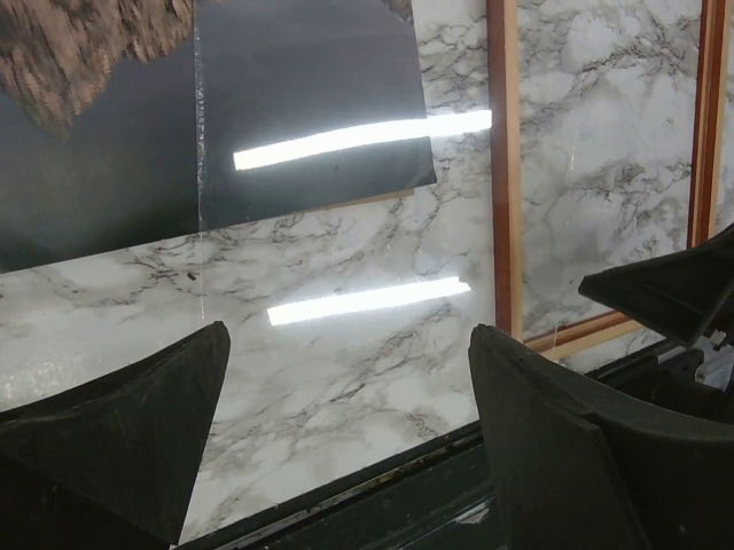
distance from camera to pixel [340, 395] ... 340 mm.
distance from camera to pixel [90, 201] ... 242 mm.
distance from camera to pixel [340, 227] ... 319 mm.
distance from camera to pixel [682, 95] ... 493 mm.
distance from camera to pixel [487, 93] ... 364 mm.
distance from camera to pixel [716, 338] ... 299 mm.
